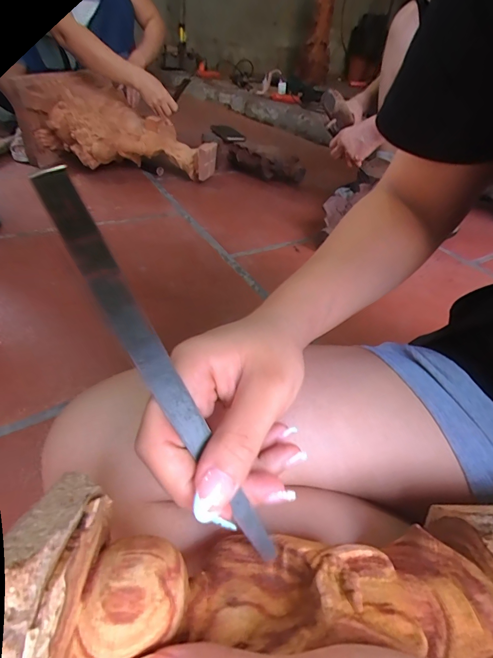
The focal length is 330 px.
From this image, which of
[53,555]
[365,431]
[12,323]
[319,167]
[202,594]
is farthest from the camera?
[319,167]

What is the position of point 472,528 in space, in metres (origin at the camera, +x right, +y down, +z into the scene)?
(0.106, 0.093, 0.154)

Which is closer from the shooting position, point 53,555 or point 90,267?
point 53,555

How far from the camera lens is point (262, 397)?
5.90 inches

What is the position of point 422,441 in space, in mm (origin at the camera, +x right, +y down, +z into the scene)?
(119, 76, 225)

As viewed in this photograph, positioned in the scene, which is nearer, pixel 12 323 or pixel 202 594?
pixel 202 594

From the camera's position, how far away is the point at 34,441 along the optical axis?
0.373m

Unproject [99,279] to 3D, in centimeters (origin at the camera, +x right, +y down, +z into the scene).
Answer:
(-6.3, -2.1, 14.2)

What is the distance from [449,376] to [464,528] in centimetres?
13.8

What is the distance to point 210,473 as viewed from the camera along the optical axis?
13.1 cm

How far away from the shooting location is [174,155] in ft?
3.294

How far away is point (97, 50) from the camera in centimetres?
76.3

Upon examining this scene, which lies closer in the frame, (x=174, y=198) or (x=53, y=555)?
(x=53, y=555)

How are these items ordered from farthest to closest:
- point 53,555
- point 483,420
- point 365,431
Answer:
1. point 483,420
2. point 365,431
3. point 53,555

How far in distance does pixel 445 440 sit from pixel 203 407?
0.592 feet

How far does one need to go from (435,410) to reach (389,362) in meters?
0.052

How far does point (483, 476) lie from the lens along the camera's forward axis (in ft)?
0.725

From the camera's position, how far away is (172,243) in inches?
29.02

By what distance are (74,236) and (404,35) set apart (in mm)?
1105

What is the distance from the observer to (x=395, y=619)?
0.412ft

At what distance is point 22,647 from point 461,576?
16.4 cm

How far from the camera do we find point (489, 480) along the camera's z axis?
0.220m

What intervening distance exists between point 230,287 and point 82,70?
3.082ft
